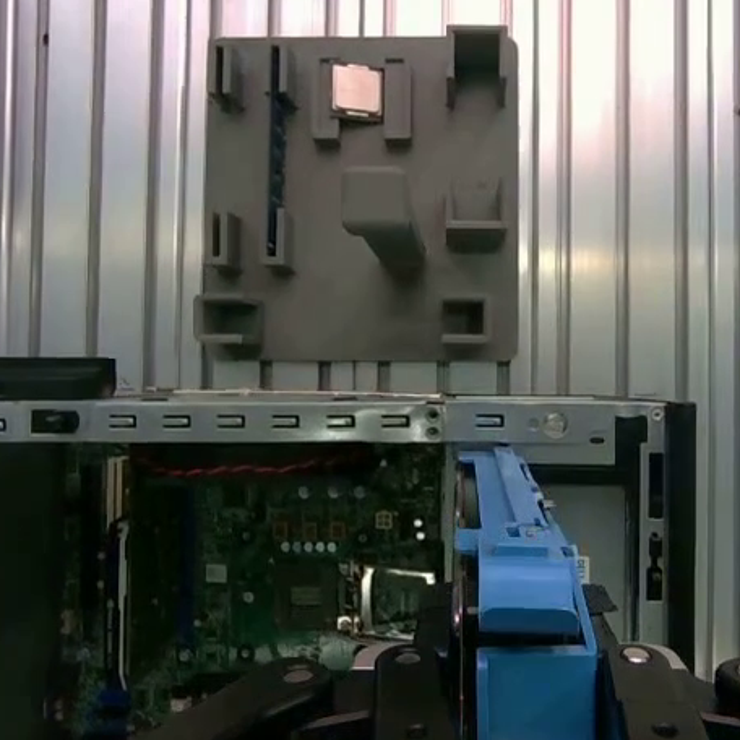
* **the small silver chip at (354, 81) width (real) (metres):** 0.03
